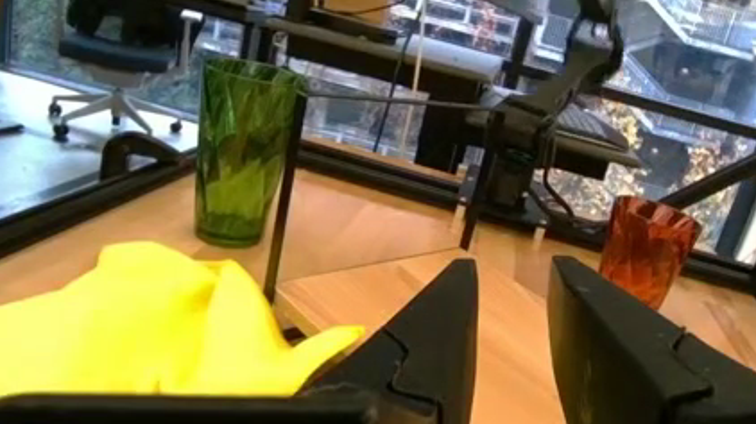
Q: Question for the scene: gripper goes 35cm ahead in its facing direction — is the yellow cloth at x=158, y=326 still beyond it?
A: no
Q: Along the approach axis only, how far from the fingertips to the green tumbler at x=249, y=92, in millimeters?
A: 360mm
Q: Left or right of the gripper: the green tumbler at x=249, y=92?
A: left
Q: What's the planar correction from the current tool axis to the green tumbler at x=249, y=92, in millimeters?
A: left: 176mm and down: 37mm
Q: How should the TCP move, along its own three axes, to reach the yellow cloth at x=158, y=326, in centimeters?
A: left: 18.0cm, down: 13.6cm and forward: 18.3cm
